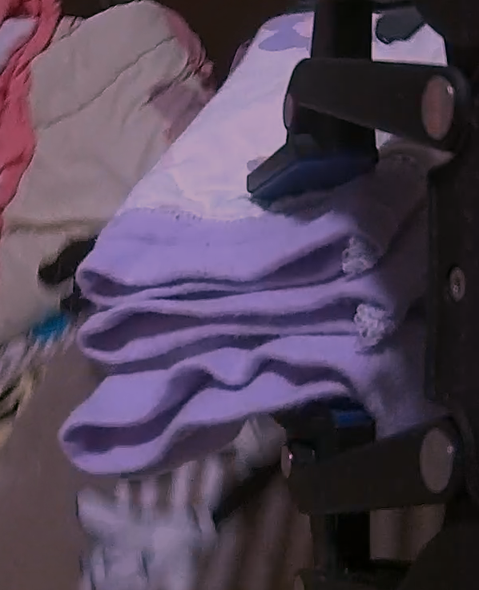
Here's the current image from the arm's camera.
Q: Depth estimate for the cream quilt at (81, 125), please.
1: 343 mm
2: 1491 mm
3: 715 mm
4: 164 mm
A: 3: 715 mm
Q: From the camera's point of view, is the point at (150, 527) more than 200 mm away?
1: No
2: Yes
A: 2: Yes
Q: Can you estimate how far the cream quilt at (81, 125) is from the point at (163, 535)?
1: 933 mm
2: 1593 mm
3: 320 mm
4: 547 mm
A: 4: 547 mm
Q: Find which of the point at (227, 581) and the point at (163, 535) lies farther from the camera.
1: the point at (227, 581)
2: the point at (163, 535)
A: 2: the point at (163, 535)
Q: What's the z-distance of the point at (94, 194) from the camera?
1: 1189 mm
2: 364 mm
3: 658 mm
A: 3: 658 mm
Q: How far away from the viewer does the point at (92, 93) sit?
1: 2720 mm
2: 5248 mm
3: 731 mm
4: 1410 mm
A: 3: 731 mm
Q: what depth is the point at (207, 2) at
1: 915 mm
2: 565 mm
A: 1: 915 mm
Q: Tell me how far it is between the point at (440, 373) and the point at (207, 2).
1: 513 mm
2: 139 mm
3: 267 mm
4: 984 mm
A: 4: 984 mm
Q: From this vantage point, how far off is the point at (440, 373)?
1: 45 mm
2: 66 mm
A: 2: 66 mm
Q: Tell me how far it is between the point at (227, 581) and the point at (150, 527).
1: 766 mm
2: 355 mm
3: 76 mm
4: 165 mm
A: 3: 76 mm
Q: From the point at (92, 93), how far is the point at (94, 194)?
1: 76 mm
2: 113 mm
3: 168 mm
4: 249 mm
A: 3: 168 mm
